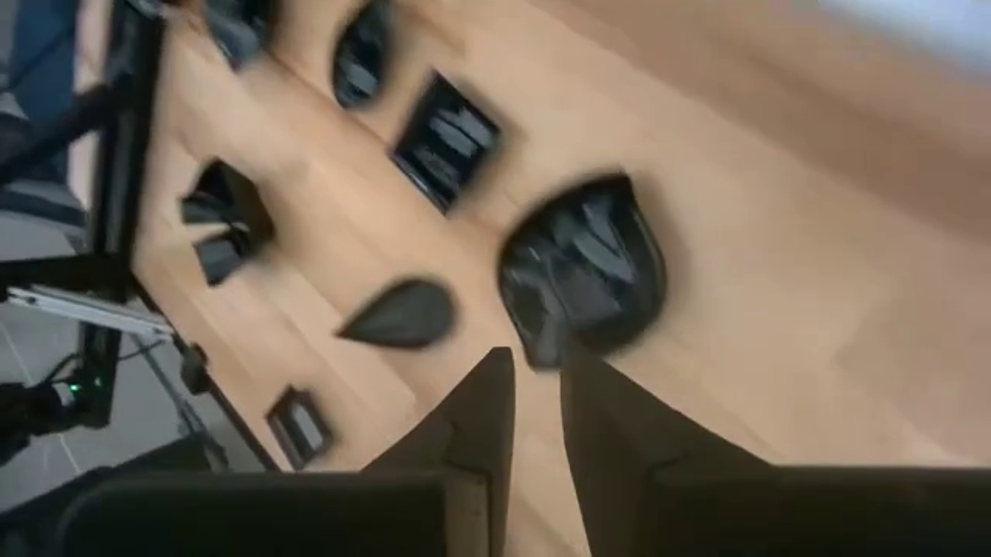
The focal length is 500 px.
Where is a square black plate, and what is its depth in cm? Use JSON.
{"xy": [449, 140], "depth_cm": 29.0}
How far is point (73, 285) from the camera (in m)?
0.548
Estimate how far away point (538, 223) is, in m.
0.253
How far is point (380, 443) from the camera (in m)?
0.389
